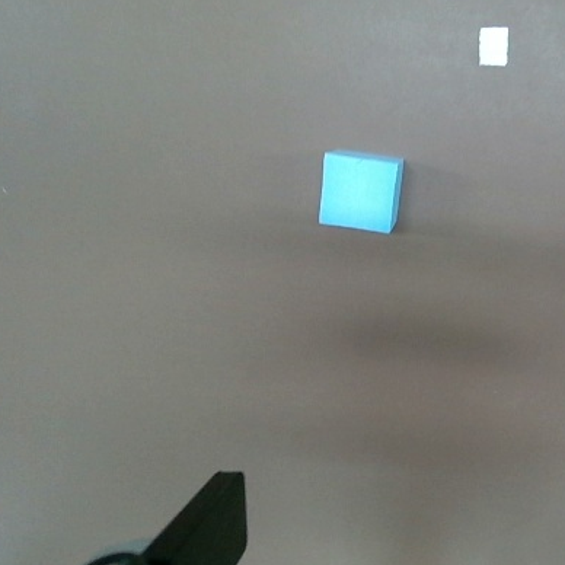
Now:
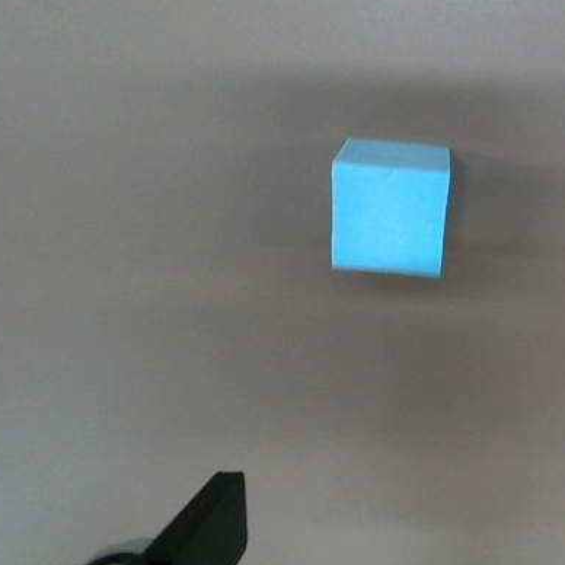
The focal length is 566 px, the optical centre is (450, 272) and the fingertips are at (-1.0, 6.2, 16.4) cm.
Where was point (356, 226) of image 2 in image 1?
[336, 195]
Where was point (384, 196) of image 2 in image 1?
[356, 177]
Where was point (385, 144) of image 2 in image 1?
[360, 153]
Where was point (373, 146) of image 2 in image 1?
[352, 152]
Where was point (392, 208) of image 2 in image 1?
[360, 185]
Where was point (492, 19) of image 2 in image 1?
[434, 78]
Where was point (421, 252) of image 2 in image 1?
[378, 216]
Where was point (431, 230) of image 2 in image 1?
[385, 201]
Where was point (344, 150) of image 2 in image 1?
[332, 151]
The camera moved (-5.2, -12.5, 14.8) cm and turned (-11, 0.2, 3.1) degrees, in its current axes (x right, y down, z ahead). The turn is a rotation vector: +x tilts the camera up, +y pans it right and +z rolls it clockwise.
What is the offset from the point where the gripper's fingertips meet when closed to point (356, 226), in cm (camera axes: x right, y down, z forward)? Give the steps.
Same point in image 1: (336, 195)
Lens distortion: small
Without the rotation = (336, 195) rotated by (11, -0.2, -3.1) degrees = (322, 87)
Shift in y = 87 - 226 = -139 px
Pixels from centre = 87 - 272 = -185 px
Depth = (focal length * move down - pixels from centre * move ahead) / shift = (566 * (-12.5) - (-185) * 14.8) / (-139) = (-7075 - (-2738)) / (-139) = -4337 / (-139) = 31.2 cm
Right of the camera = (x - centre x) * depth / focal length = (356 - 450) * 31.2 / 566 = -5.2 cm
Down from the camera = (y - centre y) * depth / focal length = (226 - 272) * 31.2 / 566 = -2.5 cm
Offset = (right, down, depth) - fingertips = (-5.2, -2.5, 31.2) - (-1.0, 6.2, 16.4) = (-4.2, -8.7, 14.8) cm
If I closed now, would that point be between the fingertips? no
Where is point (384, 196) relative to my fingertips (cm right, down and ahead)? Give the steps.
Same point in image 1: (356, 177)
Lens distortion: small
Without the rotation = (356, 177) rotated by (11, -0.2, -3.1) degrees = (341, 66)
Shift in y = 66 - 196 = -130 px
Pixels from centre = 66 - 272 = -206 px
Depth = (focal length * move down - pixels from centre * move ahead) / shift = (566 * (-12.5) - (-206) * 14.8) / (-130) = (-7075 - (-3048.8)) / (-130) = -4026.2 / (-130) = 31.0 cm
Right of the camera = (x - centre x) * depth / focal length = (384 - 450) * 31.0 / 566 = -3.6 cm
Down from the camera = (y - centre y) * depth / focal length = (196 - 272) * 31.0 / 566 = -4.2 cm
Offset = (right, down, depth) - fingertips = (-3.6, -4.2, 31.0) - (-1.0, 6.2, 16.4) = (-2.6, -10.4, 14.6) cm
If I closed now, would that point be between the fingertips? no
